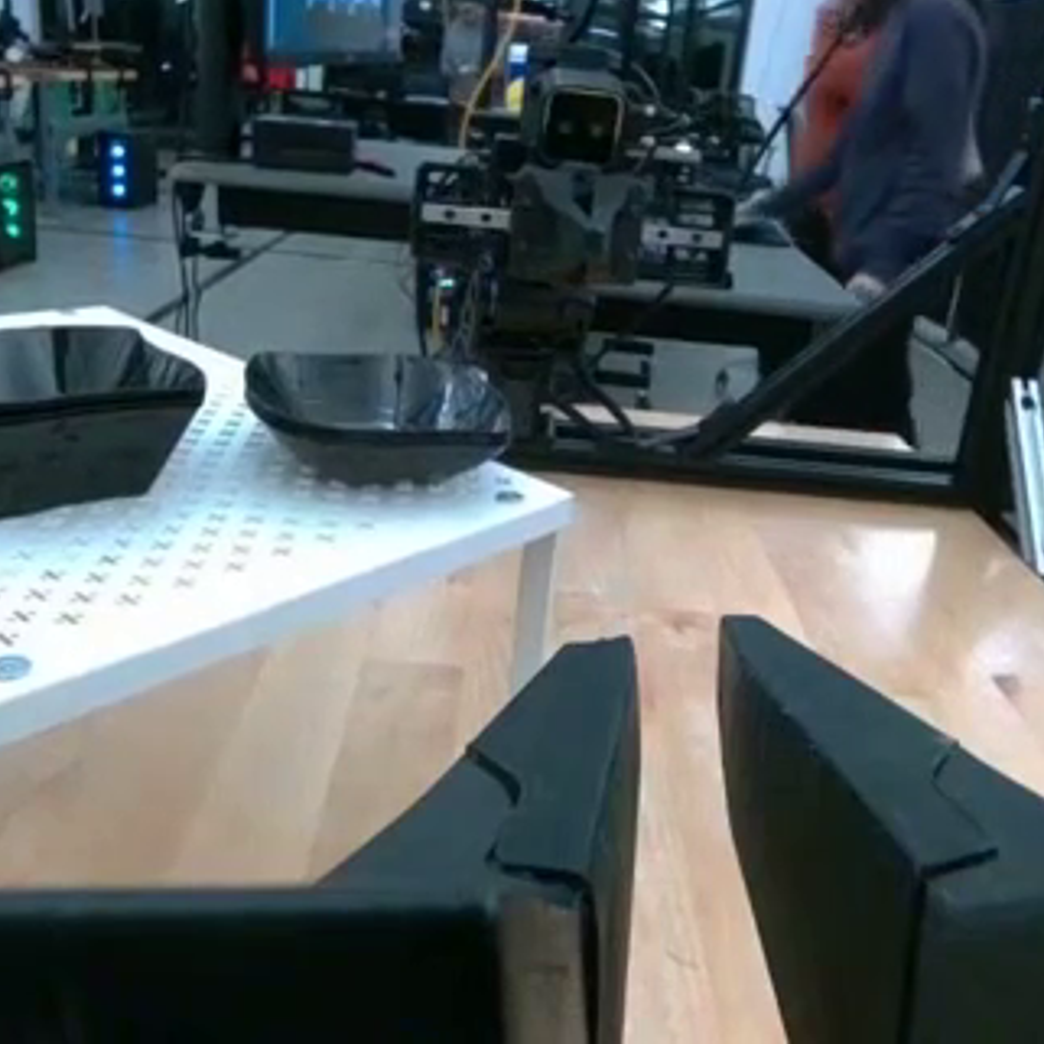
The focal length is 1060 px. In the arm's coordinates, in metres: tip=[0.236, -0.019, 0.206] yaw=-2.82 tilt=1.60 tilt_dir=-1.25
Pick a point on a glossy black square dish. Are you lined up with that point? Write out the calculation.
Glossy black square dish: pixel (385, 421)
Spot straight below the gripper: below the picture
Gap right in the picture ≈ -0.067 m
Gap up in the picture ≈ 0.249 m
Picture right, in the arm's axes = (cos(yaw), sin(yaw)) = (cos(-2.82), sin(-2.82)) = (-0.949, -0.316)
Picture up, in the arm's axes = (-sin(yaw), cos(yaw)) = (0.316, -0.949)
Move = gap right × picture right + gap up × picture up = -0.067 × (-0.949, -0.316) + 0.249 × (0.316, -0.949) = (0.142, -0.215) m
Target = tip + move = (0.236, -0.019) + (0.142, -0.215) = (0.378, -0.234) m
Length of the move = √(0.142² + (-0.215)²) = 0.258 m
Lined up (within 0.02 m)? 0.258 ≥ 0.02, so no
